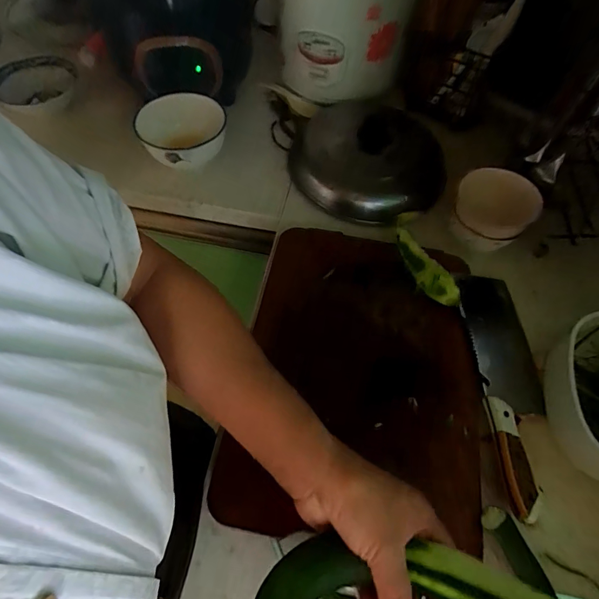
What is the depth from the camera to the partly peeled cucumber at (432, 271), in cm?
53.3
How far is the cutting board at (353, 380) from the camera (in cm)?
48.4
